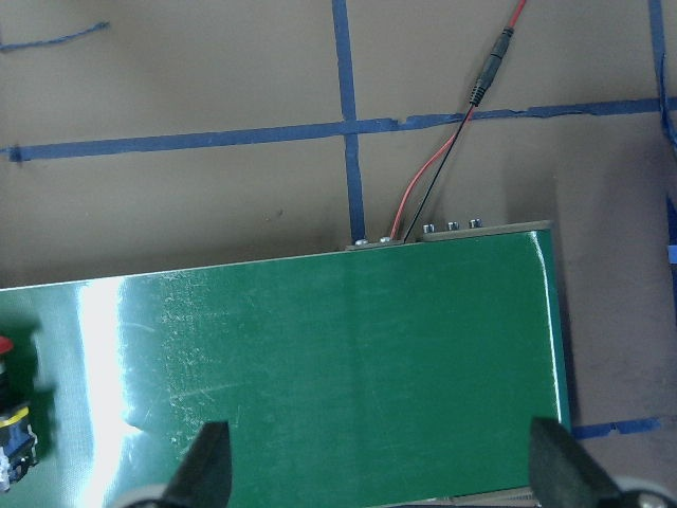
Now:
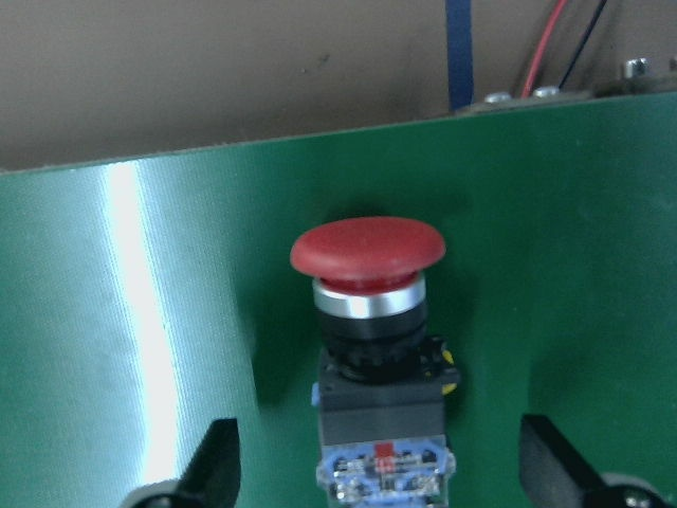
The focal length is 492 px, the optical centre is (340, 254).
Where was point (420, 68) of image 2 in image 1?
[334, 218]
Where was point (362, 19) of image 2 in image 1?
[301, 192]
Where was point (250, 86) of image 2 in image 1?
[236, 227]
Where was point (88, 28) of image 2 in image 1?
[143, 193]
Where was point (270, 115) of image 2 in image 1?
[247, 244]
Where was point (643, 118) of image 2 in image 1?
[431, 253]
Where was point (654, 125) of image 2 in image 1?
[437, 257]
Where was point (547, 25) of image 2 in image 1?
[404, 197]
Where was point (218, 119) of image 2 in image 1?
[216, 245]
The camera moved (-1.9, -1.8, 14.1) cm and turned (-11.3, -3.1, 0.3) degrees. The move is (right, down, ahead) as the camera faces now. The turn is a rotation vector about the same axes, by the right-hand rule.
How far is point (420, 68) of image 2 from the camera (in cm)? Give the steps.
Same point in image 1: (334, 218)
Lens distortion: small
Without the rotation = (334, 218) rotated by (11.3, 3.1, -0.3) degrees = (361, 118)
Parallax in x = 361 - 420 = -59 px
Pixels from centre = 361 - 340 = 21 px
Depth = (focal length * move right - pixels from centre * move ahead) / parallax = (492 * (-1.9) - 21 * 14.1) / (-59) = (-934.8 - 296.1) / (-59) = -1230.9 / (-59) = 20.9 cm
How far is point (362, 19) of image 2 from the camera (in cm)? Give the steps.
Same point in image 1: (301, 192)
Lens distortion: small
Without the rotation = (301, 192) rotated by (11.3, 3.1, -0.3) degrees = (326, 90)
Parallax in y = 90 - 19 = 71 px
Pixels from centre = 90 - 254 = -164 px
Depth = (focal length * move down - pixels from centre * move ahead) / parallax = (492 * (-1.8) - (-164) * 14.1) / 71 = (-885.6 - (-2312.4)) / 71 = 1426.8 / 71 = 20.1 cm
